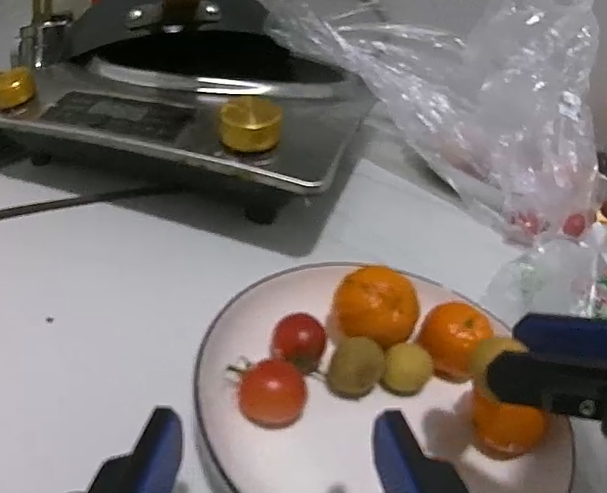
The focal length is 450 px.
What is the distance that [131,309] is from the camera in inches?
9.24

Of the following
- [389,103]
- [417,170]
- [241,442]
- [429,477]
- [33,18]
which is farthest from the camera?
[33,18]

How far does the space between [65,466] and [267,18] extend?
0.455 metres

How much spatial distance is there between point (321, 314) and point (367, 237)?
0.134 m

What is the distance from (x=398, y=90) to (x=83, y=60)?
1.081 feet

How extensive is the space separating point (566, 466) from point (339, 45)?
0.423 meters

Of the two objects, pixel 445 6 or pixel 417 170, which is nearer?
pixel 417 170

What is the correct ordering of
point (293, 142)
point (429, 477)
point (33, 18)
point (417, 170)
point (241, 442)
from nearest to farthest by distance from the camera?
point (429, 477), point (241, 442), point (293, 142), point (417, 170), point (33, 18)

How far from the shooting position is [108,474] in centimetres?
8.1

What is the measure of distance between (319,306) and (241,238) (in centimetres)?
10.5

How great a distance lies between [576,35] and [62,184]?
1.696 ft

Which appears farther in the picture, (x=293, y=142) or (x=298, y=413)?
(x=293, y=142)

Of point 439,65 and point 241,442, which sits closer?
point 241,442

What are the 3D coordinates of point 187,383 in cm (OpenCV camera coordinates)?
(-5.4, 6.4, 20.0)

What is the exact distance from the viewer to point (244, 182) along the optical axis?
11.16 inches

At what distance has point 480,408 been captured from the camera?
0.592 feet

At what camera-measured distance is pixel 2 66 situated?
756mm

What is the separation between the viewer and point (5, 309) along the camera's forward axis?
0.213 metres

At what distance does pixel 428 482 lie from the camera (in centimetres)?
8.2

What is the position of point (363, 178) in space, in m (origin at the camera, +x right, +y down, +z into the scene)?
(0.063, -0.072, 0.467)

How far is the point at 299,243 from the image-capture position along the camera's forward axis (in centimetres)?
32.8

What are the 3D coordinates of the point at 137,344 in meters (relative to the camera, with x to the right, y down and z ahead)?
(-0.084, 0.048, 0.214)

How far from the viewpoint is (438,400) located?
210mm
